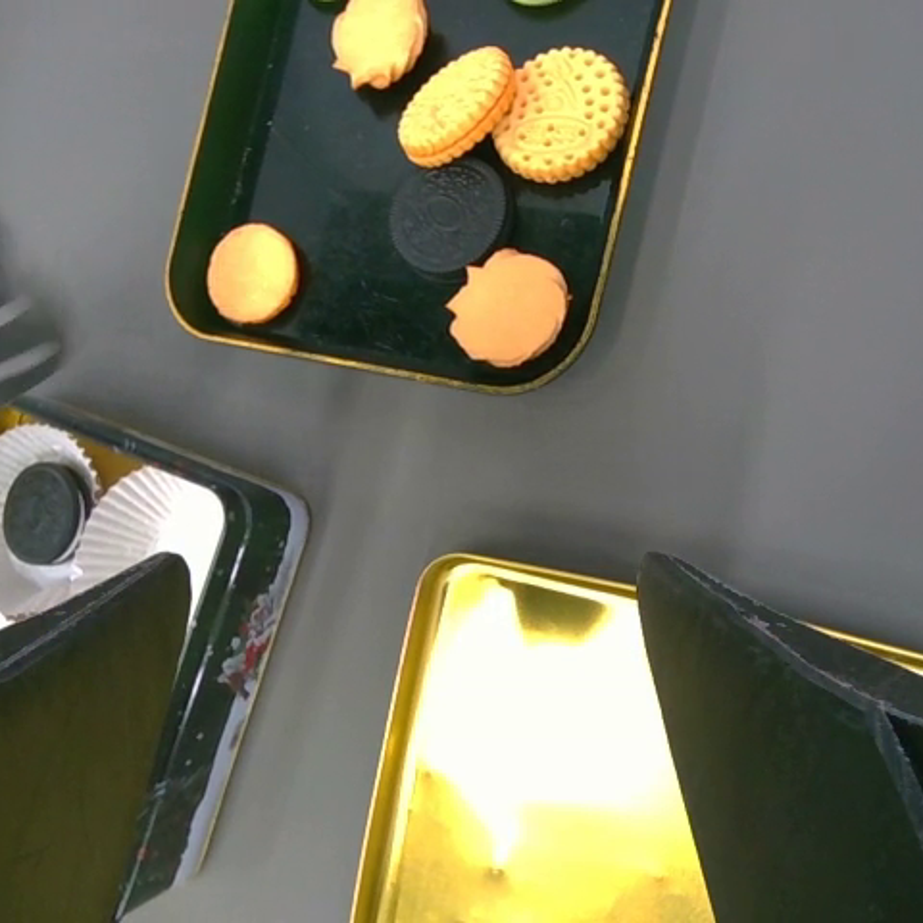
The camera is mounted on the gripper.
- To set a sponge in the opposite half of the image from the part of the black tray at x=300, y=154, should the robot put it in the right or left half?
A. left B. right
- B. right
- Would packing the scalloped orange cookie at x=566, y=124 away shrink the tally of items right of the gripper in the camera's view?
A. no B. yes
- B. yes
